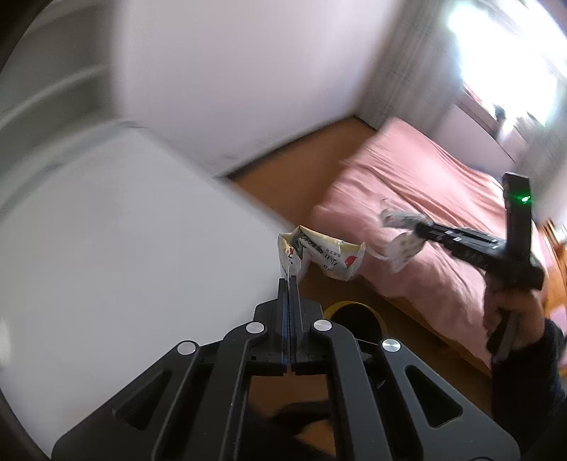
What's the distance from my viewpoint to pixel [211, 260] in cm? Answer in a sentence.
Pixel [211, 260] sits about 19.3 centimetres away.
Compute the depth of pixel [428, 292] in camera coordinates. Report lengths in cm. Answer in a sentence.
That's 59.5 centimetres.
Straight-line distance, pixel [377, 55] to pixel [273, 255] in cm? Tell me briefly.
Estimated: 268.0 centimetres.
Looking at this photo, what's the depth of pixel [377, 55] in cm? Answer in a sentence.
That's 167.5 centimetres.
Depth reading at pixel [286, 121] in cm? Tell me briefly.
Roughly 126.4 centimetres from the viewpoint.
